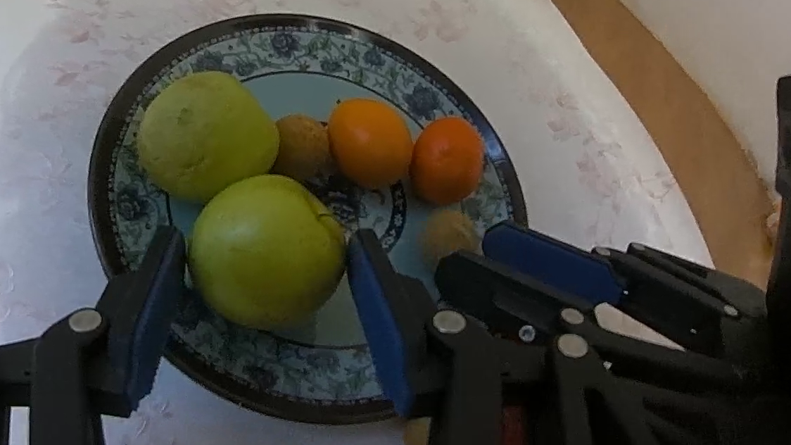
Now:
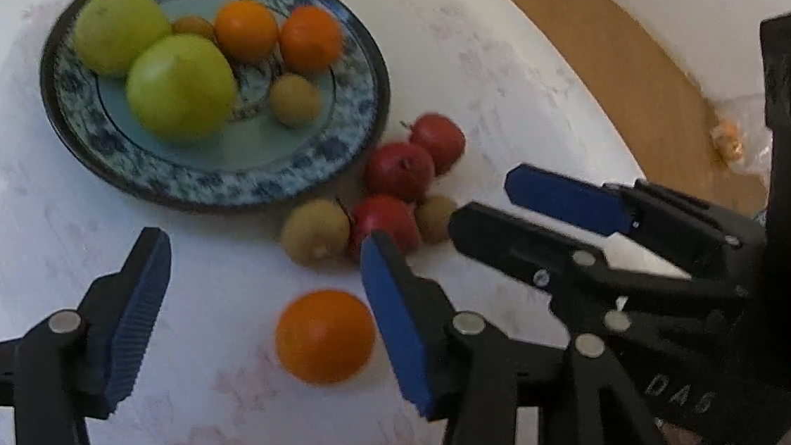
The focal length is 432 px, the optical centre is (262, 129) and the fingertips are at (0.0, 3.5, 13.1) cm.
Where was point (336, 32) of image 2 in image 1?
[479, 152]
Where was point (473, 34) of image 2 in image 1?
[589, 135]
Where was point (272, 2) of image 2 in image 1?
[388, 90]
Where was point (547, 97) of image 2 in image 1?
[652, 210]
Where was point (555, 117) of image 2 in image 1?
[658, 235]
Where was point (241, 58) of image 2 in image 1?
[361, 181]
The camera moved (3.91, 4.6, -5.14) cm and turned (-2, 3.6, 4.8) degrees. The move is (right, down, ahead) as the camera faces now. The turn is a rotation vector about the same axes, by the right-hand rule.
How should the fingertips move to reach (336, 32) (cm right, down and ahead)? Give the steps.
In image 1: (479, 152)
Lens distortion: too large to triangulate
Depth by eye: about 21.0 cm
Right of the camera = (x - centre x) * depth / focal length = (336 - 262) * 21.0 / 432 = 3.6 cm
Down from the camera = (y - centre y) * depth / focal length = (32 - 129) * 21.0 / 432 = -4.7 cm
Offset = (right, down, depth) - fingertips = (3.6, -4.7, 21.0) - (0.0, 3.5, 13.1) = (3.6, -8.2, 7.9) cm
Would the fingertips close on that exact spot? no
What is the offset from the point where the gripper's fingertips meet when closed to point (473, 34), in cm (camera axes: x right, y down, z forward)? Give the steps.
In image 1: (589, 135)
Lens distortion: too large to triangulate
Depth by eye: about 28.1 cm
Right of the camera: about 15.3 cm
Down from the camera: about -6.9 cm
Offset = (right, down, depth) - fingertips = (15.3, -6.9, 28.1) - (0.0, 3.5, 13.1) = (15.3, -10.4, 15.0) cm
Would the fingertips close on that exact spot? no
